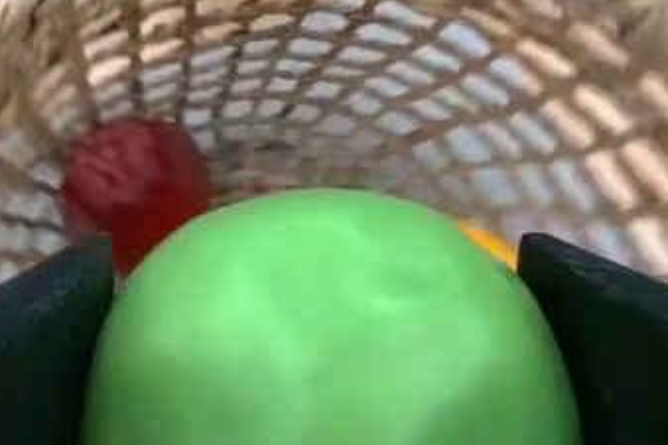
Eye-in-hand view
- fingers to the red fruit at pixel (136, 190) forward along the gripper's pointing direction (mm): 167
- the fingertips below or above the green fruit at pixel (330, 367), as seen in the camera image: above
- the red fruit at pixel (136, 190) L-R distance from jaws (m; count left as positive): +0.07
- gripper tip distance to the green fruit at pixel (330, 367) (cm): 4
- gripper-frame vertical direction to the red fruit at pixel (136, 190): down
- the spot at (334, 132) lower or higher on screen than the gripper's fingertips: higher
